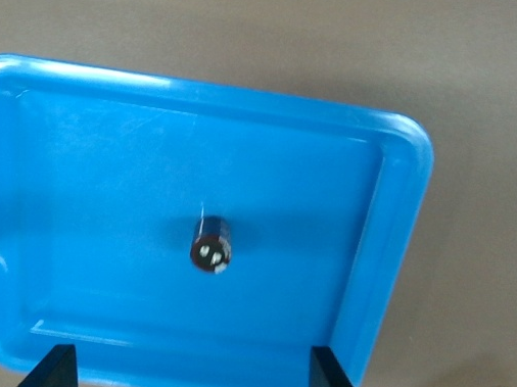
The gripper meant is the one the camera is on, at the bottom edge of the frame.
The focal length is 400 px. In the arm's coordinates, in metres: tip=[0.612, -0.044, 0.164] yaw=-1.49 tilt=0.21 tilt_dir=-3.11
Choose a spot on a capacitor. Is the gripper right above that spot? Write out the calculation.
Capacitor: at (210, 250)
Going straight down, the gripper lands at: (204, 255)
Gap right in the image: about 0.004 m
Gap up in the image: about 0.004 m
Image right, in the arm's axes = (cos(yaw), sin(yaw)) = (cos(-1.49), sin(-1.49)) = (0.081, -0.997)
Image up, in the arm's axes = (-sin(yaw), cos(yaw)) = (0.997, 0.081)
Move = gap right * image right + gap up * image up = 0.004 * (0.081, -0.997) + 0.004 * (0.997, 0.081) = (0.004, -0.004) m
Target = tip + move = (0.612, -0.044) + (0.004, -0.004) = (0.616, -0.048) m
Distance to move = sqrt(0.004^2 + (-0.004)^2) = 0.006 m
Lined up (within 0.02 m)? 0.006 < 0.02, so yes
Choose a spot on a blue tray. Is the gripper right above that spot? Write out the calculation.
Blue tray: at (97, 165)
Going straight down, the gripper lands at: (204, 255)
Gap right in the image: about -0.085 m
Gap up in the image: about 0.057 m
Image right, in the arm's axes = (cos(yaw), sin(yaw)) = (cos(-1.49), sin(-1.49)) = (0.081, -0.997)
Image up, in the arm's axes = (-sin(yaw), cos(yaw)) = (0.997, 0.081)
Move = gap right * image right + gap up * image up = -0.085 * (0.081, -0.997) + 0.057 * (0.997, 0.081) = (0.050, 0.089) m
Target = tip + move = (0.612, -0.044) + (0.050, 0.089) = (0.662, 0.045) m
Distance to move = sqrt(0.050^2 + 0.089^2) = 0.102 m
Lined up (within 0.02 m)? 0.102 >= 0.02, so no
